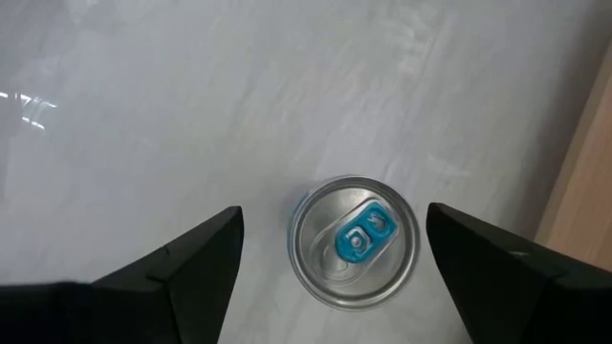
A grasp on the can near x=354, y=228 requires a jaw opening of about 5.4 centimeters.
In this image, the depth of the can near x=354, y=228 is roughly 12.6 centimeters.
